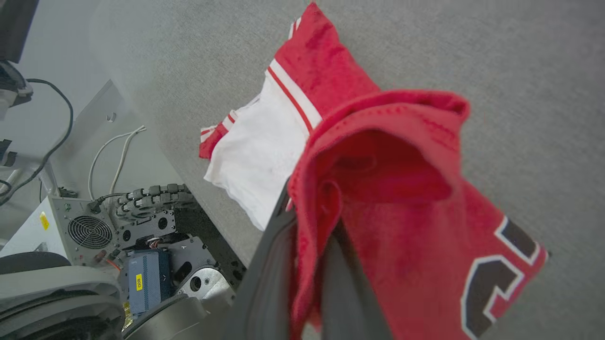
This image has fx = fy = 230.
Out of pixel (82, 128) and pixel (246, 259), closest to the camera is pixel (246, 259).
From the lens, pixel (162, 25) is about 30.6 cm away.
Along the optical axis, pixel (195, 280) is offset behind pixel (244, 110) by 18.0 cm.
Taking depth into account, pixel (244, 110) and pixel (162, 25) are 20.2 cm apart.
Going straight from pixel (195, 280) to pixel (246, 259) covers 26.1 cm.
